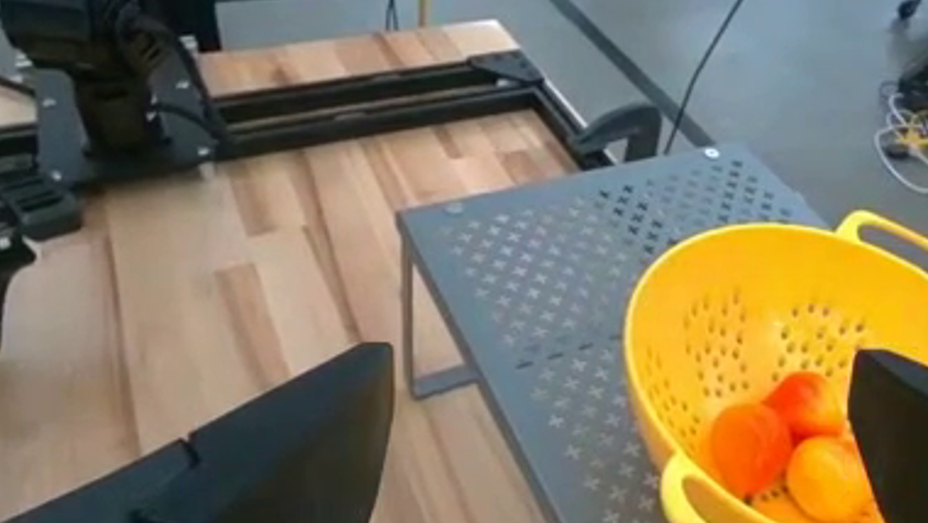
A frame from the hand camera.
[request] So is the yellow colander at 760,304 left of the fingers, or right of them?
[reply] Right, that's it.
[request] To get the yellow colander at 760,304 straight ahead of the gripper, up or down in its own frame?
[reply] Shift down.
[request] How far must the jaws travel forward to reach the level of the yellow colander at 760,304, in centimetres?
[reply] 22.5 centimetres forward.
